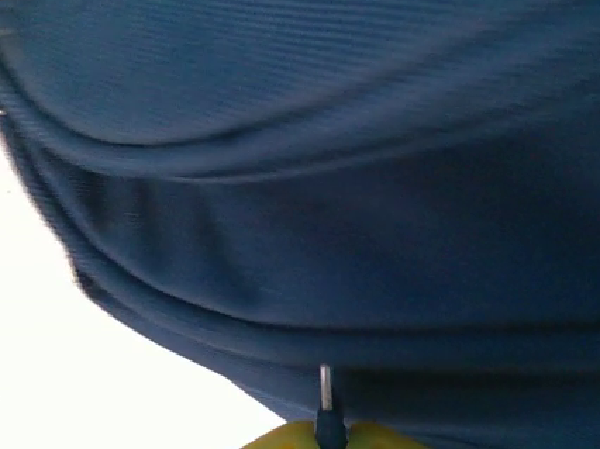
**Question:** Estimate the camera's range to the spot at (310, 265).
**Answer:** 9.6 cm

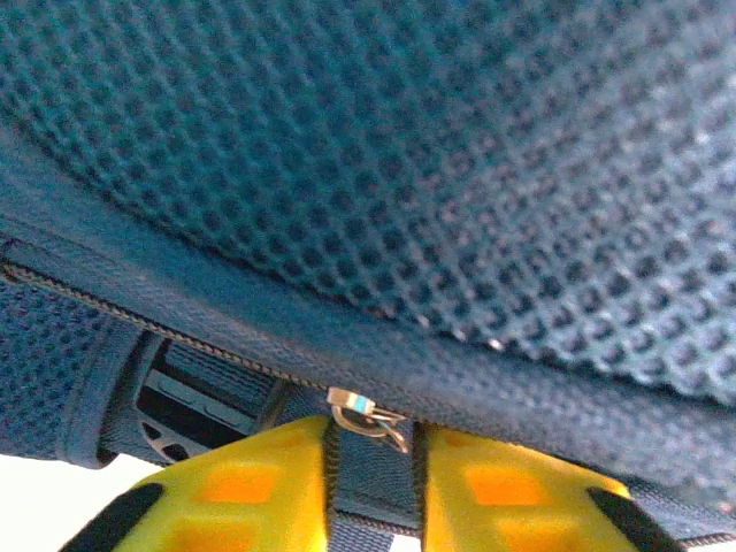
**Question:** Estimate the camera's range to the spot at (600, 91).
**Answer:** 5.6 cm

